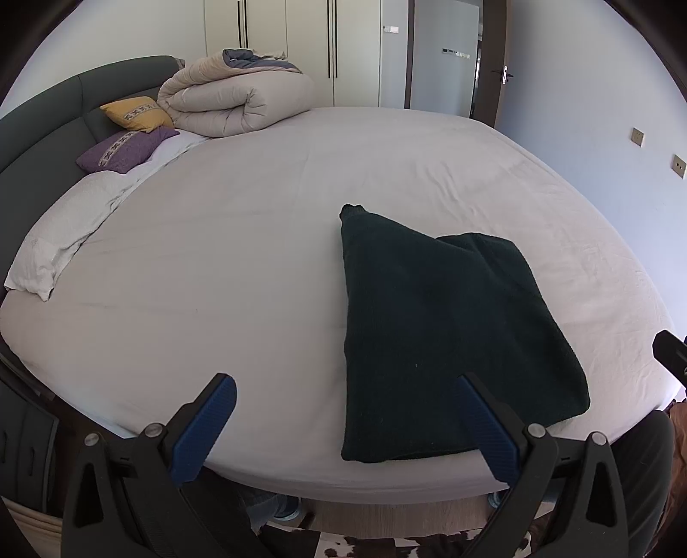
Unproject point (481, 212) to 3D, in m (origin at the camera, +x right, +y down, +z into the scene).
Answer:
(0.258, -0.152, 0.428)

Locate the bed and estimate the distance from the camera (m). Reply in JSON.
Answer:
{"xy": [266, 241], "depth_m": 0.375}

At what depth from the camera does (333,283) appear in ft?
1.04

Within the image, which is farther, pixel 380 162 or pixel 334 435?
pixel 380 162

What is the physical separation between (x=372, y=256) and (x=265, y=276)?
13.7cm

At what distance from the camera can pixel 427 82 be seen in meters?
2.41

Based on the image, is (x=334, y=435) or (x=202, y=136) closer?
(x=334, y=435)

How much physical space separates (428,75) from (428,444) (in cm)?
374.9

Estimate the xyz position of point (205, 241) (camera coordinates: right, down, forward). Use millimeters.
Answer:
(-227, -85, 380)

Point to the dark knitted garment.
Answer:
(447, 344)

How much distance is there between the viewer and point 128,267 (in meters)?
0.34

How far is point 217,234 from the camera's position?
0.39 metres

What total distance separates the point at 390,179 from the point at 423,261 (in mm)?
316

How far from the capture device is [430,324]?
9.18 inches

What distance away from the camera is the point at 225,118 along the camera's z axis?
936 mm

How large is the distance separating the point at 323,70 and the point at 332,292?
7.994 feet

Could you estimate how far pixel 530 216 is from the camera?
17.01 inches

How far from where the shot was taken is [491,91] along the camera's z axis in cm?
158.8

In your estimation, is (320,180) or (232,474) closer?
(232,474)
